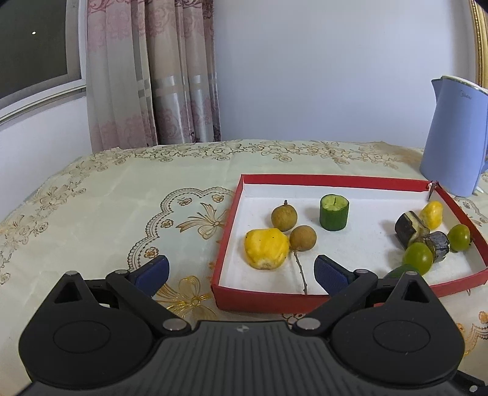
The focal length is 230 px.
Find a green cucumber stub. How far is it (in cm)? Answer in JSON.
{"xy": [334, 206], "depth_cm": 23.6}
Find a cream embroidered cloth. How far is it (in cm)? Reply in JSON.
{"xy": [117, 208], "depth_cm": 31.7}
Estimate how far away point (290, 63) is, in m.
0.94
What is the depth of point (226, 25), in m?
0.94
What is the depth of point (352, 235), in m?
0.24
